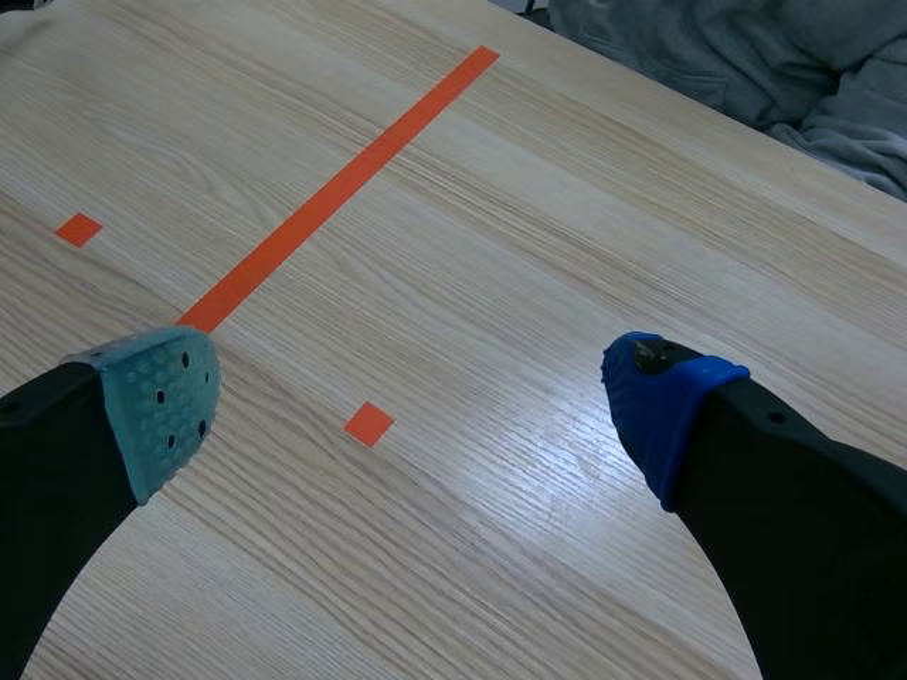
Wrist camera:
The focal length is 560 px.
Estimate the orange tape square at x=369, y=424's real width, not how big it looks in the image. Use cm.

1.9 centimetres

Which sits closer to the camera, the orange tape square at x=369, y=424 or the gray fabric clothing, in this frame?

The orange tape square

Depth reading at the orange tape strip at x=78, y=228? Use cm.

33.8 centimetres

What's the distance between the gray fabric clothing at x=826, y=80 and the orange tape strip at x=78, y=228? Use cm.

61.8 centimetres

